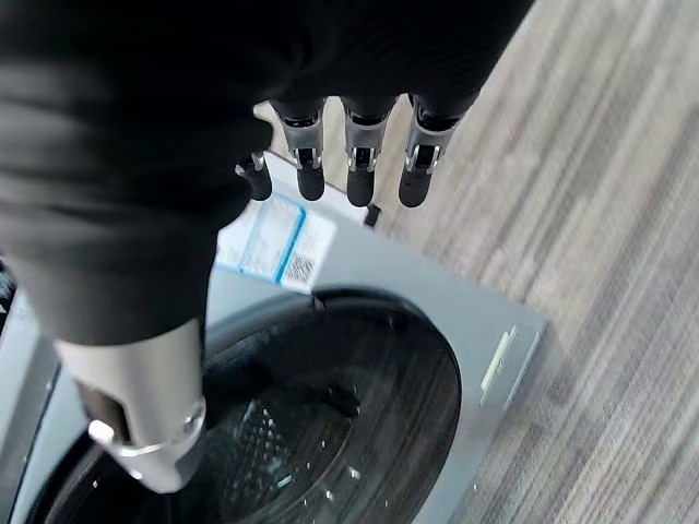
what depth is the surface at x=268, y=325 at Around 26.3 cm
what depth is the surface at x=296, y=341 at Around 28.3 cm
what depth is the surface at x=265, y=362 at Around 27.4 cm
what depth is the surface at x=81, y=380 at Around 6.9 cm
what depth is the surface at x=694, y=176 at Around 52.2 cm
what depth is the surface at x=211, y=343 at Around 24.9 cm
